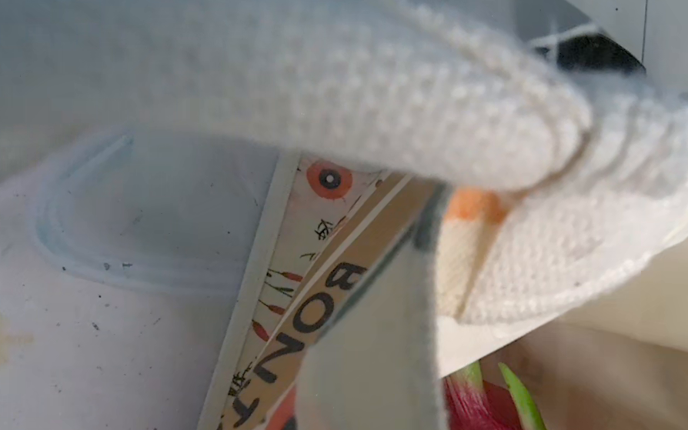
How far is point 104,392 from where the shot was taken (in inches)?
11.11

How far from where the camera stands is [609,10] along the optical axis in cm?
45.3

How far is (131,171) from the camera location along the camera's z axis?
0.993ft

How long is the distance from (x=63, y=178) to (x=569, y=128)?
28.6 cm

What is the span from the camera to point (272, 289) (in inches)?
12.46

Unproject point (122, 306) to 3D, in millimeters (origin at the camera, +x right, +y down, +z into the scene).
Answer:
(-114, 48, 291)

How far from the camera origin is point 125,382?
11.25 inches

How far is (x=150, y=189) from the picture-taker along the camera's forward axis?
0.998ft

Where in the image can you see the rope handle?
[265, 76]

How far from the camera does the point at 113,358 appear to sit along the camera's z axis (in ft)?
0.94

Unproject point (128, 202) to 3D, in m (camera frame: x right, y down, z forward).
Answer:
(-0.110, -0.002, 0.300)

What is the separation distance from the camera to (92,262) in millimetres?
290
